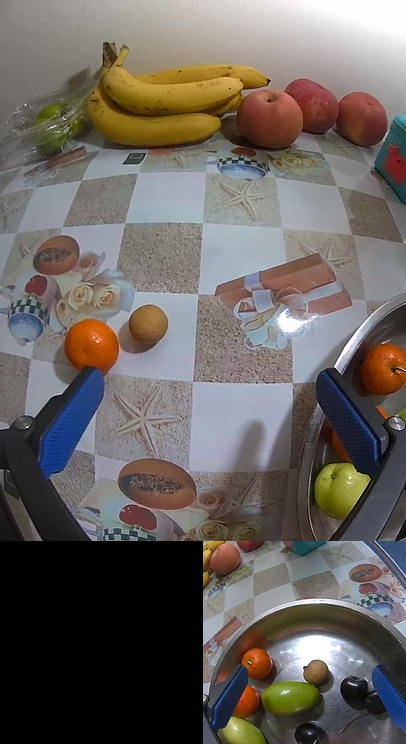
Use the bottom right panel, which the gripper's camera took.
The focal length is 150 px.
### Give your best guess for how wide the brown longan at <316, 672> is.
0.026 metres

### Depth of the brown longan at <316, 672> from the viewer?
0.142 metres

